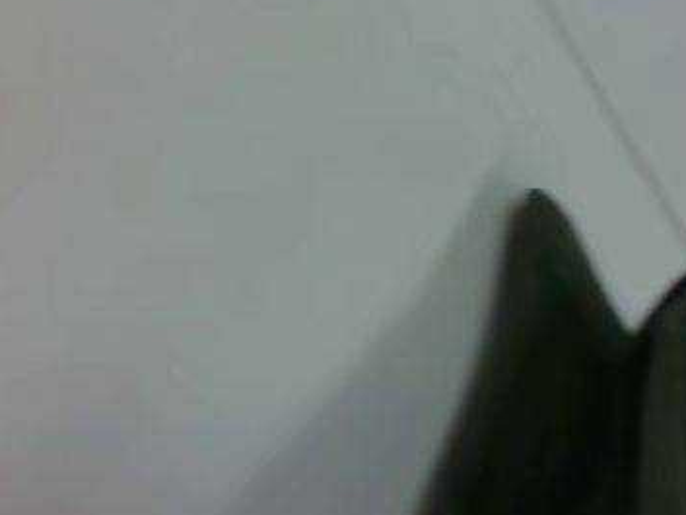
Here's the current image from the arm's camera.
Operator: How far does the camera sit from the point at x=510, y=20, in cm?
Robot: 36.5cm
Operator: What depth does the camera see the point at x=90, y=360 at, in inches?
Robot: 7.0in
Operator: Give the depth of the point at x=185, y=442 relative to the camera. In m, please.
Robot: 0.189m
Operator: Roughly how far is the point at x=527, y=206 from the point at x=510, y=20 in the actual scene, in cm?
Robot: 7.8cm
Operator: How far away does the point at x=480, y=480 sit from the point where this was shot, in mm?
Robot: 253mm
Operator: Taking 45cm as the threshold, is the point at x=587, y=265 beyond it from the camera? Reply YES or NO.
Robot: NO
